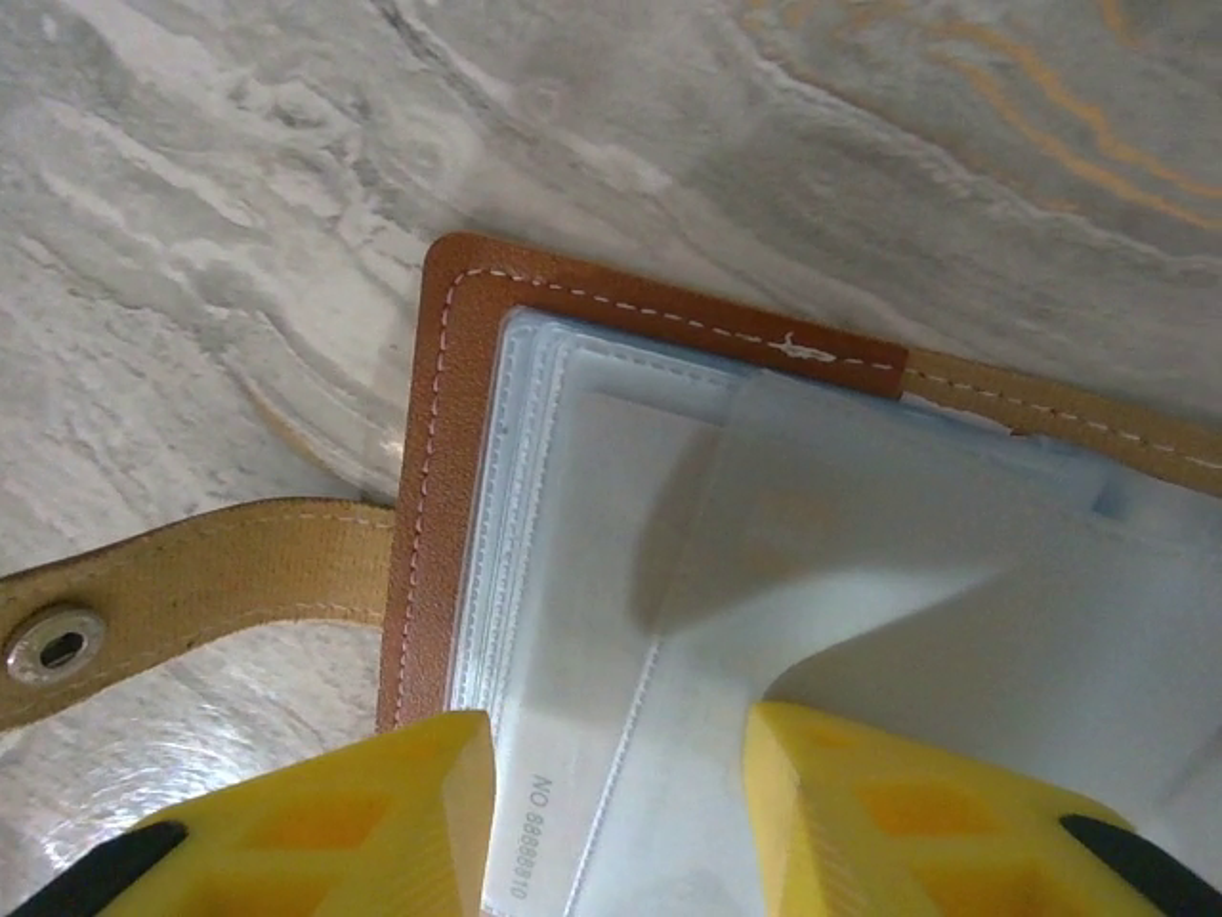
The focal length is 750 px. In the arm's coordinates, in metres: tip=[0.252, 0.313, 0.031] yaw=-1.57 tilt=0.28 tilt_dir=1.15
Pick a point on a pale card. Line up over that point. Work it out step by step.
Pale card: at (554, 774)
Spot straight below the gripper: (637, 699)
Gap right in the image ≈ -0.013 m
Gap up in the image ≈ -0.015 m
Image right, in the arm's axes = (cos(yaw), sin(yaw)) = (cos(-1.57), sin(-1.57)) = (0.001, -1.000)
Image up, in the arm's axes = (-sin(yaw), cos(yaw)) = (1.000, 0.001)
Move = gap right · image right + gap up · image up = -0.013 · (0.001, -1.000) + (-0.015) · (1.000, 0.001) = (-0.015, 0.013) m
Target = tip + move = (0.252, 0.313) + (-0.015, 0.013) = (0.237, 0.326) m
Distance to move = √((-0.015)² + 0.013²) = 0.01985 m
Already lined up (within 0.02 m)? 0.01985 < 0.02, so yes
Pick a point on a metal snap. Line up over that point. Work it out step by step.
Metal snap: at (54, 646)
Spot straight below the gripper: (637, 699)
Gap right in the image ≈ -0.062 m
Gap up in the image ≈ 0.017 m
Image right, in the arm's axes = (cos(yaw), sin(yaw)) = (cos(-1.57), sin(-1.57)) = (0.001, -1.000)
Image up, in the arm's axes = (-sin(yaw), cos(yaw)) = (1.000, 0.001)
Move = gap right · image right + gap up · image up = -0.062 · (0.001, -1.000) + 0.017 · (1.000, 0.001) = (0.017, 0.062) m
Target = tip + move = (0.252, 0.313) + (0.017, 0.062) = (0.269, 0.375) m
Distance to move = √(0.017² + 0.062²) = 0.064 m
Already lined up (within 0.02 m)? 0.064 ≥ 0.02, so no
